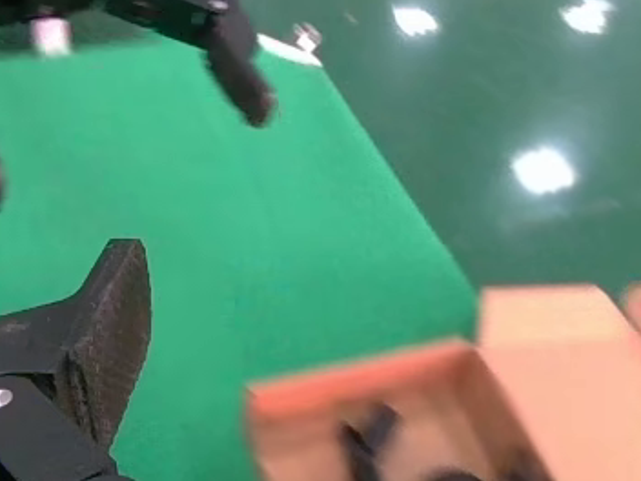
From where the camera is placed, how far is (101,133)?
2.708ft

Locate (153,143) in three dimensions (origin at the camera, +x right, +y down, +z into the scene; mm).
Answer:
(-170, -101, 825)

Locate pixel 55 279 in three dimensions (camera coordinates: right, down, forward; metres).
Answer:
(-0.221, 0.033, 0.677)

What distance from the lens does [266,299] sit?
0.69m

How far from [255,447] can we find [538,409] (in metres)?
0.21

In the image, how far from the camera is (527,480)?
557 mm

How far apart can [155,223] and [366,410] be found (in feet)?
0.90

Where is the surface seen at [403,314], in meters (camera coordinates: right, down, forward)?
(0.074, 0.065, 0.701)

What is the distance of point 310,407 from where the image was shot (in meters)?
0.57

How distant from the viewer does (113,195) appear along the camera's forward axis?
76.2 cm

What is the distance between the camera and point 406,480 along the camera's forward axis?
572 millimetres

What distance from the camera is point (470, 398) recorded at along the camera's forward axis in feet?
2.04

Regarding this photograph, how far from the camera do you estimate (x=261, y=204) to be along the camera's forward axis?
78.1cm

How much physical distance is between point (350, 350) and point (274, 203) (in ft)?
0.63

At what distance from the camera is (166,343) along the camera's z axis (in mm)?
644

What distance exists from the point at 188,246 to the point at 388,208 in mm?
208
